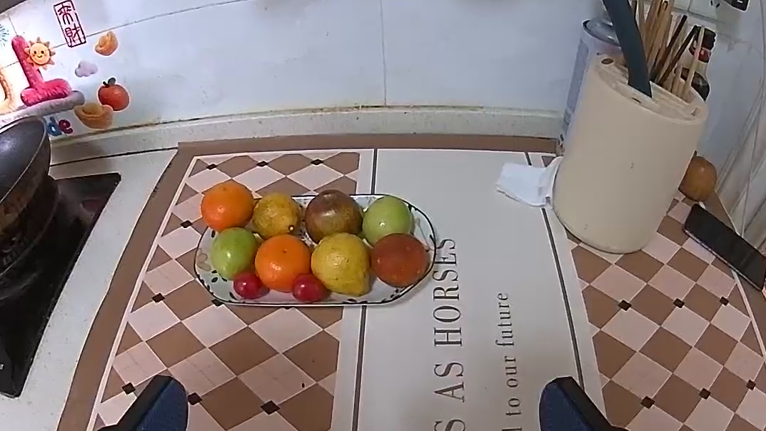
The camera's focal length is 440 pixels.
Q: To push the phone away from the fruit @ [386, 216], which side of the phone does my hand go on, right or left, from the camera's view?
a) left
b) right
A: a
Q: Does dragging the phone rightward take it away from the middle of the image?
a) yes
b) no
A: a
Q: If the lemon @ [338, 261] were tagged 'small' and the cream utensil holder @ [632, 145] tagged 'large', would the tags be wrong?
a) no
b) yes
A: a
